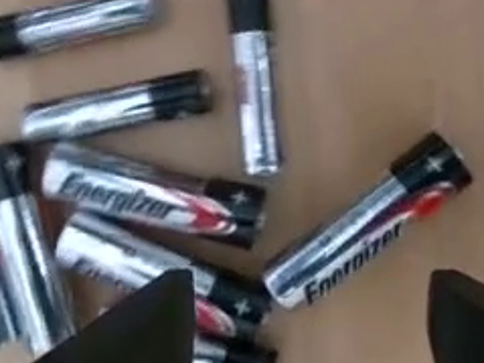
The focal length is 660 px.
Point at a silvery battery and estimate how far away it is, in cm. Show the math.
Pixel: (430, 177)
Endpoints: (274, 294), (457, 153)
Size in pixels = √((457 - 274)² + (294 - 153)²) = 231 px
Real size ≈ 4.8 cm
Distance from the camera = focal length × real size / size in pixels = 660 × 4.8 / 231 = 13.7 cm
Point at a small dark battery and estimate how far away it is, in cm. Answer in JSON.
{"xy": [120, 11], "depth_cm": 14.3}
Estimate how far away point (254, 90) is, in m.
0.140
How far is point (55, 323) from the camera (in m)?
0.147
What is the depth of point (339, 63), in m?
0.144
